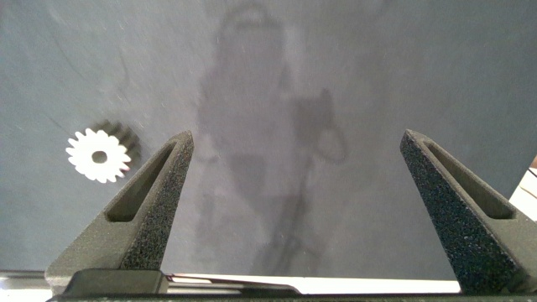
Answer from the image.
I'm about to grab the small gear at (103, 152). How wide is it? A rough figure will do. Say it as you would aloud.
Six centimetres.

